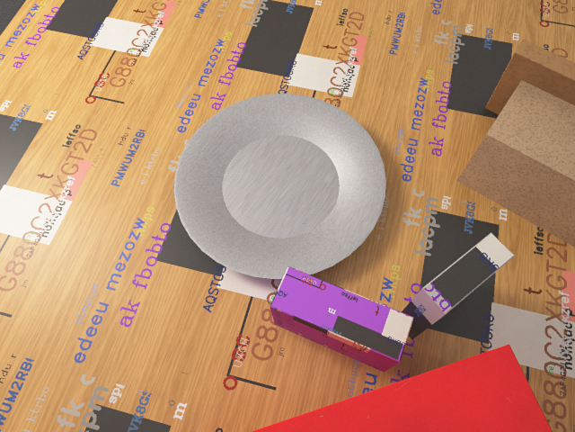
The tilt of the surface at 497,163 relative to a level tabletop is 90°.
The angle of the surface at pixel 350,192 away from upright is 69°.
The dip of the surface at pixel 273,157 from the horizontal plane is 0°.
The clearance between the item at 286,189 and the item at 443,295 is 66mm.
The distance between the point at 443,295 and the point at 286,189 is 196mm.
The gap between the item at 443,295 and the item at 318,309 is 7mm.
